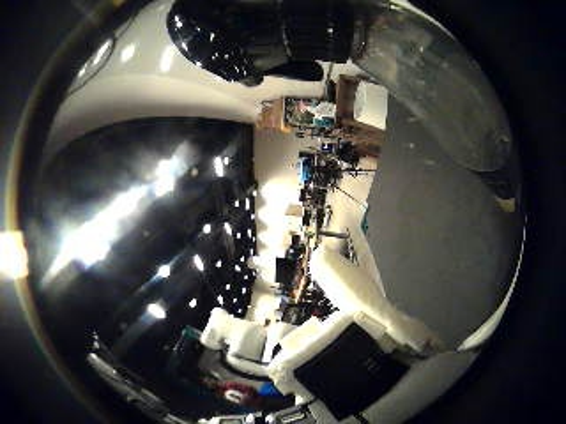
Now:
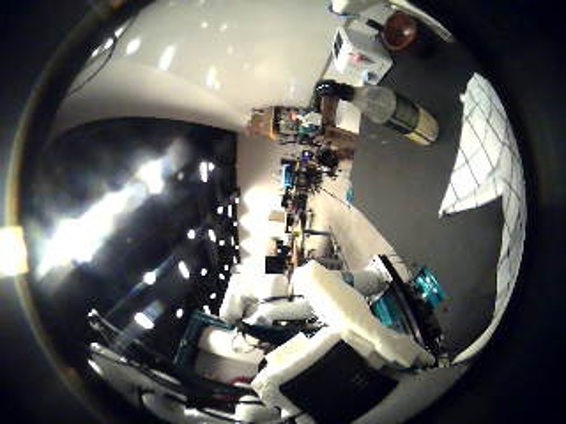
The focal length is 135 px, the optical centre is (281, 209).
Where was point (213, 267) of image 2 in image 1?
[229, 258]
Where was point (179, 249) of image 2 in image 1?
[194, 243]
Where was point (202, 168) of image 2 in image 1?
[217, 163]
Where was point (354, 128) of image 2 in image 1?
[378, 121]
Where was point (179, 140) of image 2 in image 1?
[191, 137]
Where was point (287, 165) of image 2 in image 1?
[305, 158]
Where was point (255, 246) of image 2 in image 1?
[272, 238]
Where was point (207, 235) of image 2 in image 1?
[223, 228]
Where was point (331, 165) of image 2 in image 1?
[351, 160]
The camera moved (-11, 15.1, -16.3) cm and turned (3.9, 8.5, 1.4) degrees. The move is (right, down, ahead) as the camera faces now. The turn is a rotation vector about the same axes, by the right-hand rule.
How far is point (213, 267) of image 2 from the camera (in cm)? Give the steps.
Same point in image 1: (229, 258)
Lens distortion: too large to triangulate
Estimated depth ≈ 491.6 cm
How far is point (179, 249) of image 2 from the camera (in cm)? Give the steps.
Same point in image 1: (194, 243)
Lens distortion: too large to triangulate
Estimated depth ≈ 320.6 cm
